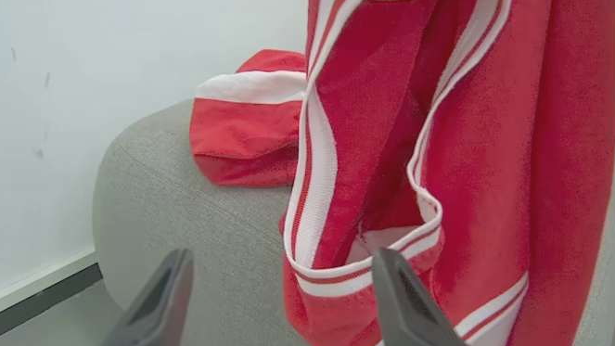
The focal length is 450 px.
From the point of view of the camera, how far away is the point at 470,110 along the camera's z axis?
7.86 inches

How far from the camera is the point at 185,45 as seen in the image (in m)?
0.728

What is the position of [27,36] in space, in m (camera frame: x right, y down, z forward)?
(-0.326, -0.160, 0.527)

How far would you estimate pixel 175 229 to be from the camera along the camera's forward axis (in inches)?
17.42

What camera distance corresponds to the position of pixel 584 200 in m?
0.202

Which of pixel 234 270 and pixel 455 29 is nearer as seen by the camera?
pixel 455 29

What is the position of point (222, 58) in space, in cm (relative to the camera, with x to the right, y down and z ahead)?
(-14.6, -19.4, 80.2)

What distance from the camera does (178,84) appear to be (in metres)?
0.742

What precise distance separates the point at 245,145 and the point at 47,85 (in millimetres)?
323

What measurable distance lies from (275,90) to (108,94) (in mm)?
333

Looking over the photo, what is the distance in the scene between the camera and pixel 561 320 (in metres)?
0.212

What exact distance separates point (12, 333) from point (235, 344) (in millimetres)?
406

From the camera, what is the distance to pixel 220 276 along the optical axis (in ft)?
1.366

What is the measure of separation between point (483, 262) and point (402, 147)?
6.6 cm

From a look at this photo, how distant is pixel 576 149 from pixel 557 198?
2.3 cm

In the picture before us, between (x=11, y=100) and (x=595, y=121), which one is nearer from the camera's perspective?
(x=595, y=121)

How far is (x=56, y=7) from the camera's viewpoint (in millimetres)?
547

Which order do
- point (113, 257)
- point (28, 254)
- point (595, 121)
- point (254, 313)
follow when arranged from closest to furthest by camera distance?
point (595, 121) → point (254, 313) → point (113, 257) → point (28, 254)

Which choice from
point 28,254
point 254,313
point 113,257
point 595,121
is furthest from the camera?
point 28,254

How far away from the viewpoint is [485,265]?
20.7cm

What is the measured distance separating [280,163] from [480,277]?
0.240 metres

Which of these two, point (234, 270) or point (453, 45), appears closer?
point (453, 45)

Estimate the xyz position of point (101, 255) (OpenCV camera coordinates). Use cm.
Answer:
(-25.4, 10.1, 53.1)
